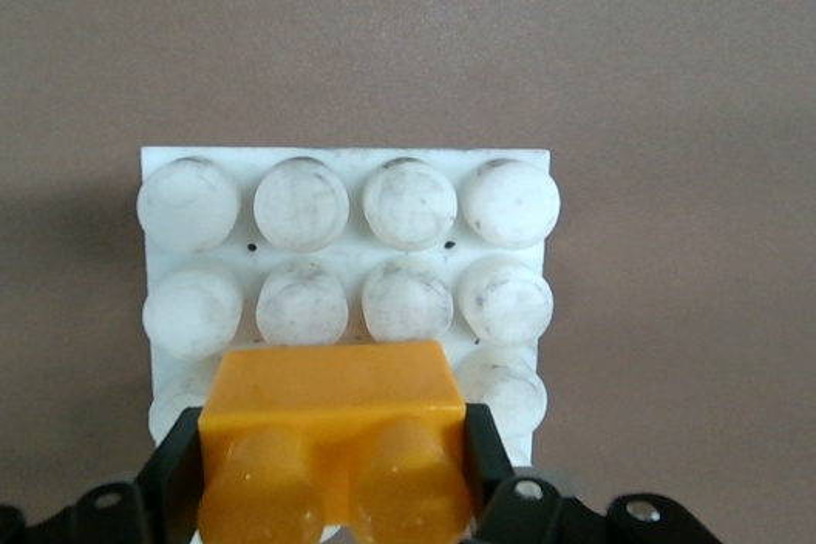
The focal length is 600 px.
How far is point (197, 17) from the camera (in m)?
0.178
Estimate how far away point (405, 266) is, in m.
0.186
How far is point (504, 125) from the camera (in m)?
0.195
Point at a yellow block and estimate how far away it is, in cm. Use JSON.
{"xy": [345, 433], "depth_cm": 13.1}
